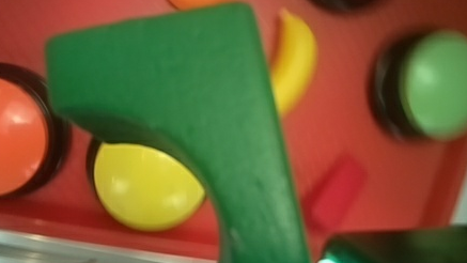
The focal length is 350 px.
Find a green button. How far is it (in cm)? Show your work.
Pixel: (444, 72)
Endpoints: (442, 31), (442, 139)
Size in the image = 139 - 31 = 108 px
Real size ≈ 7.6 cm
Distance = focal length · real size / size in the image = 350 · 7.6 / 108 = 24.6 cm
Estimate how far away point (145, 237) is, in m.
0.248
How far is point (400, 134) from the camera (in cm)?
26.5
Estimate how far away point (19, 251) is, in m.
0.239
